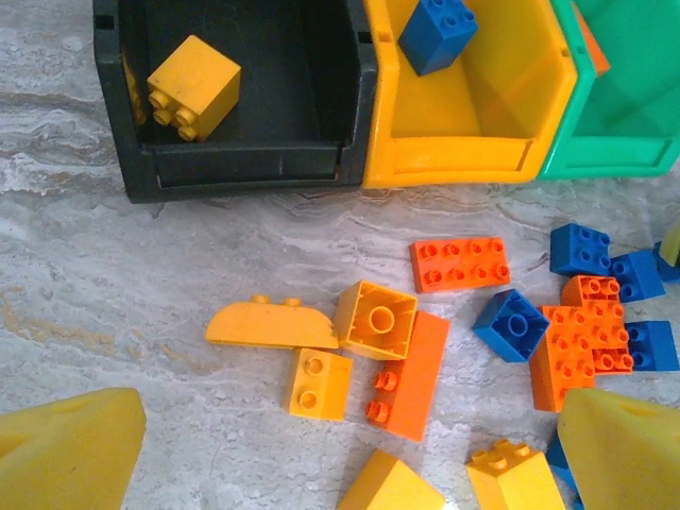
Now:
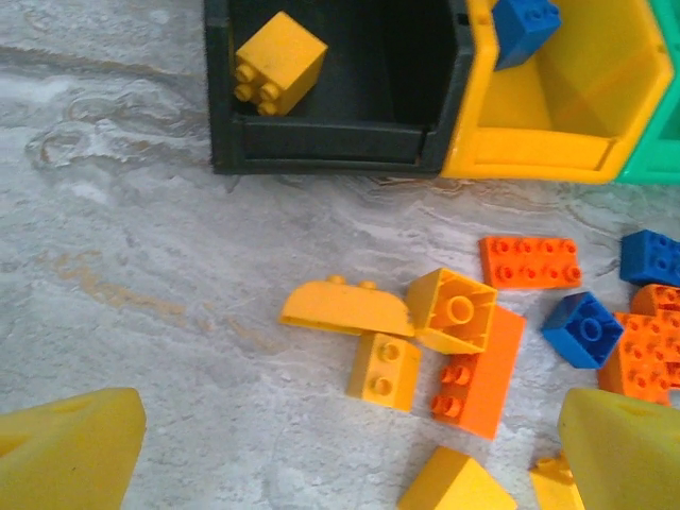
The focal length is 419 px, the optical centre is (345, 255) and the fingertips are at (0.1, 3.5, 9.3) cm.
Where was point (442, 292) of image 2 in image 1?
[361, 304]
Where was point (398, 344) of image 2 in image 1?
[323, 357]
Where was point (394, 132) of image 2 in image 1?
[309, 149]
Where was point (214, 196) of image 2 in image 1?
[139, 222]
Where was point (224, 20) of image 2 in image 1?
[117, 56]
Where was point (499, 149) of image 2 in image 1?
[418, 157]
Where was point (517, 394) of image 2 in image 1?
[452, 392]
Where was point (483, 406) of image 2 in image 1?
[410, 409]
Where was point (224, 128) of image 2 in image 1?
[134, 159]
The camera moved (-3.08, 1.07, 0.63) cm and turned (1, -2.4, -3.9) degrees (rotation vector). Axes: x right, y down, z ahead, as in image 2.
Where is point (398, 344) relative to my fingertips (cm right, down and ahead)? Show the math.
Match in image 1: (323, 357)
Lens distortion: small
Corrected for the turn = (323, 357) rotated by (-1, 2.4, 3.9) degrees = (333, 363)
Disparity in x = 333 - 398 = -65 px
Pixels from centre = 333 - 345 = -12 px
Depth = (focal length × move right - pixels from centre × move ahead) / disparity = (419 × (-3.08) - (-12) × 0.63) / (-65) = (-1290.52 - (-7.56)) / (-65) = -1282.96 / (-65) = 19.7 cm
Right of the camera = (x - centre x) × depth / focal length = (398 - 345) × 19.7 / 419 = 2.5 cm
Down from the camera = (y - centre y) × depth / focal length = (344 - 255) × 19.7 / 419 = 4.2 cm
From the fingertips = (right, down, depth) - fingertips = (2.5, 4.2, 19.7) - (0.1, 3.5, 9.3) = (2.4, 0.7, 10.4) cm
Between the fingers? no
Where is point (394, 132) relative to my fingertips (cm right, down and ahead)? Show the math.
Match in image 1: (309, 149)
Lens distortion: small
Corrected for the turn = (309, 149) rotated by (-1, 2.4, 3.9) degrees = (334, 155)
Disparity in x = 334 - 394 = -60 px
Pixels from centre = 334 - 345 = -11 px
Depth = (focal length × move right - pixels from centre × move ahead) / disparity = (419 × (-3.08) - (-11) × 0.63) / (-60) = (-1290.52 - (-6.93)) / (-60) = -1283.59 / (-60) = 21.4 cm
Right of the camera = (x - centre x) × depth / focal length = (394 - 345) × 21.4 / 419 = 2.5 cm
Down from the camera = (y - centre y) × depth / focal length = (132 - 255) × 21.4 / 419 = -6.3 cm
From the fingertips = (right, down, depth) - fingertips = (2.5, -6.3, 21.4) - (0.1, 3.5, 9.3) = (2.4, -9.8, 12.1) cm
Between the fingers? no
